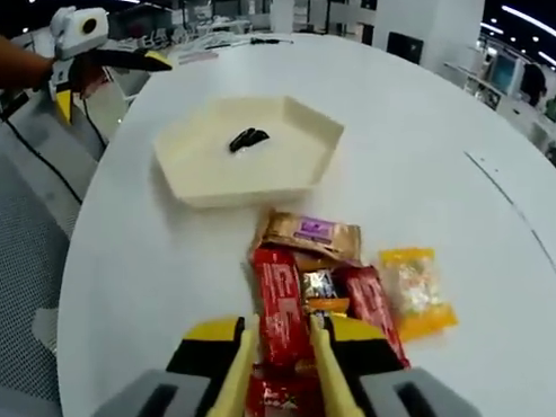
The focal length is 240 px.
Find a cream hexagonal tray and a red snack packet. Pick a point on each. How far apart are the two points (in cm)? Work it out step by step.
Cream hexagonal tray: pixel (276, 169), depth ≈ 24.2 cm
Red snack packet: pixel (284, 331), depth ≈ 12.9 cm
Gap in the image plane ≈ 11.7 cm
Depth gap = 24.2 - 12.9 = 11.3 cm
Total distance = √(gap in the image plane² + depth gap²) = √(11.7² + 11.3²) = 16.3 cm
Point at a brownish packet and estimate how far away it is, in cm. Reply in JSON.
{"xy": [337, 241], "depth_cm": 17.2}
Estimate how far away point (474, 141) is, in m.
0.36
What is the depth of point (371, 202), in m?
0.23
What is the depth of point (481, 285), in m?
0.16
